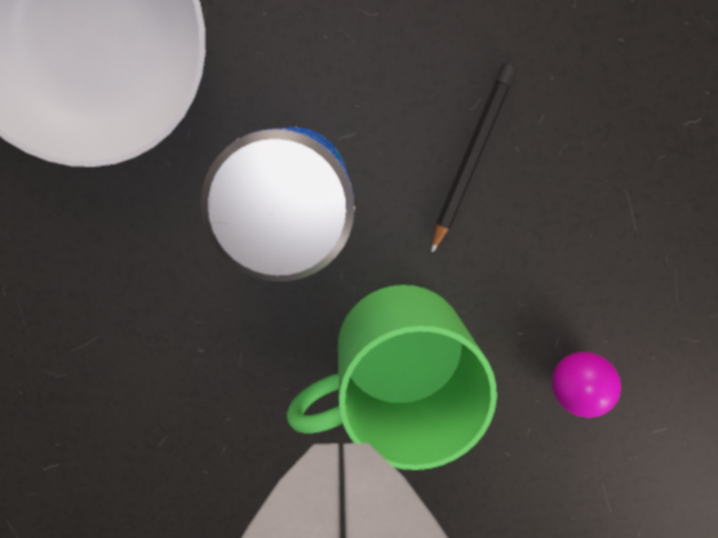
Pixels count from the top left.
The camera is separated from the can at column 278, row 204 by 0.242 m.
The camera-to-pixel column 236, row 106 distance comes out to 0.347 m.
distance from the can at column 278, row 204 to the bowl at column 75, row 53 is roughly 0.187 m
